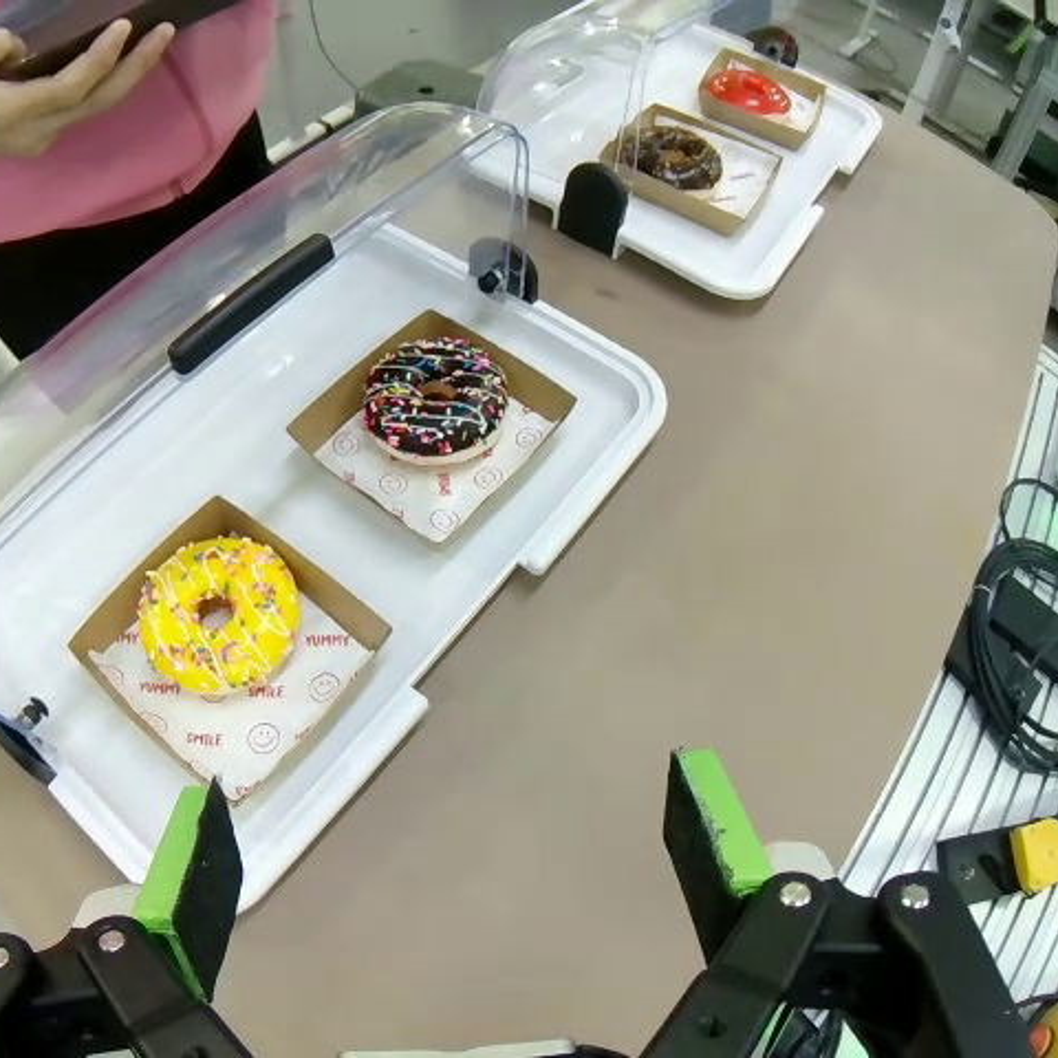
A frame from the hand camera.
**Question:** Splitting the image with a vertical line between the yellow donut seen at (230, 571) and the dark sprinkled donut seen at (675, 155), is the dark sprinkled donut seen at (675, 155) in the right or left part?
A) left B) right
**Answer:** B)

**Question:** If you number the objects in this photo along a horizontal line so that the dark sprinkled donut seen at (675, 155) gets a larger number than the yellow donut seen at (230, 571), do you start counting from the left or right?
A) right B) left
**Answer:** B)

